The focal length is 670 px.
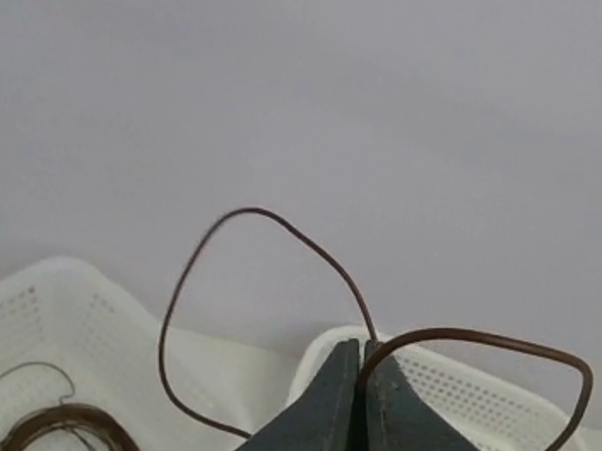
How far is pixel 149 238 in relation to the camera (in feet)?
2.21

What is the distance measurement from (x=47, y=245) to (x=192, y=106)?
0.24 metres

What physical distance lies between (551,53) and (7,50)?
40.6 cm

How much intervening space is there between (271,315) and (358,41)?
1.149ft

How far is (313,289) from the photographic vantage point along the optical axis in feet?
2.33

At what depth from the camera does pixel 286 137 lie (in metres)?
0.57

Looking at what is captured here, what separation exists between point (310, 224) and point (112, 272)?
0.23 metres

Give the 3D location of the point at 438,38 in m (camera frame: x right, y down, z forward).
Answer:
(0.100, -0.135, 0.490)

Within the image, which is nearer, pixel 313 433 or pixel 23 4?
pixel 313 433

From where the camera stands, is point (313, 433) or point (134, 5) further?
point (134, 5)

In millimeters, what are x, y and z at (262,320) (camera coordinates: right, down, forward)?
(-42, 107, 756)

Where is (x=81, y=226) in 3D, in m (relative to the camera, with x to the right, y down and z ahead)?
(-0.211, 0.002, 0.672)

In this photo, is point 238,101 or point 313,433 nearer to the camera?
point 313,433

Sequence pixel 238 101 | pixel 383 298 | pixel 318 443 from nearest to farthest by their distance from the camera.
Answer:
pixel 318 443, pixel 238 101, pixel 383 298

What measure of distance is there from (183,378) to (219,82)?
0.911ft

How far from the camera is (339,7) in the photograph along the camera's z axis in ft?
1.58

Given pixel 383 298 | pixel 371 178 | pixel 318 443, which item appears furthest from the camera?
pixel 383 298

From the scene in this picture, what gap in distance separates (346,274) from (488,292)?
0.15 metres

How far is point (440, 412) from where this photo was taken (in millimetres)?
797

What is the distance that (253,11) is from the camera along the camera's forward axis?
1.612 feet

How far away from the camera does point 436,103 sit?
52.9cm

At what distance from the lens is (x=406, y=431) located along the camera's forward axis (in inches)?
3.55

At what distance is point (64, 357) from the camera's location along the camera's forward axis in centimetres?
70.0
